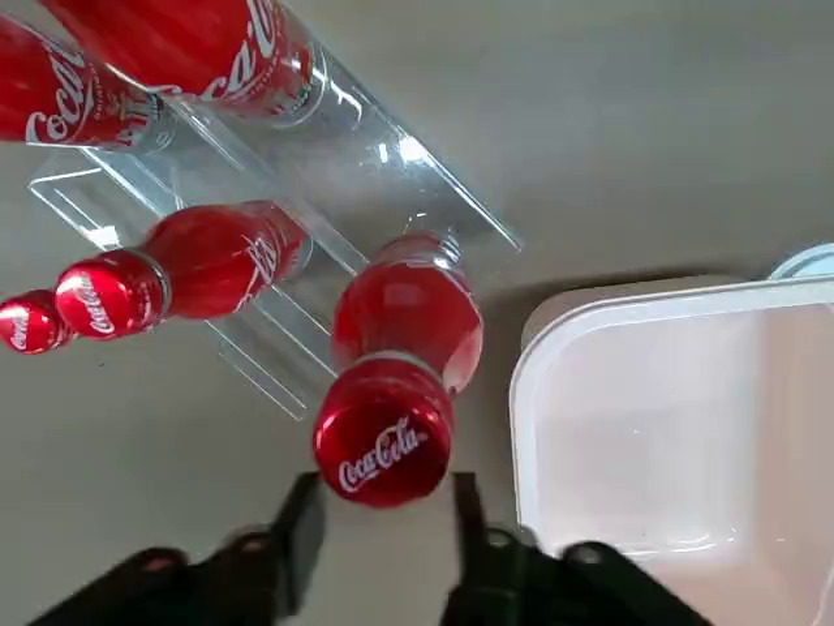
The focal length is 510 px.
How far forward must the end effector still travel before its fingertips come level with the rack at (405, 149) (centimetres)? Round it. ~26 centimetres
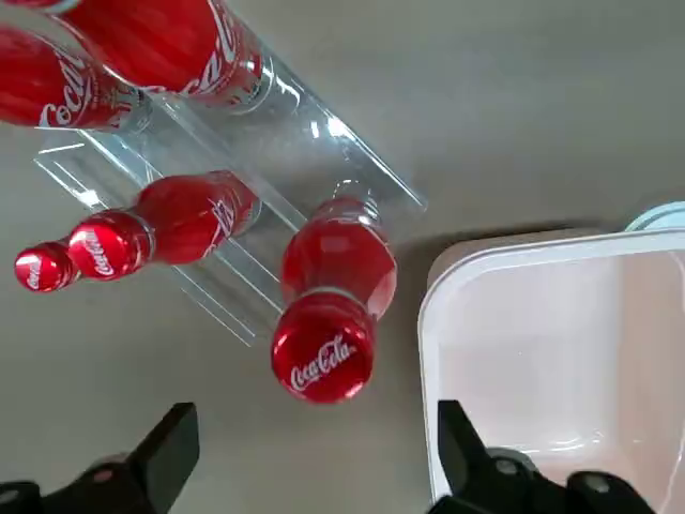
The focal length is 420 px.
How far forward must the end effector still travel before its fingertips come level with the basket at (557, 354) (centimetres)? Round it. ~29 centimetres
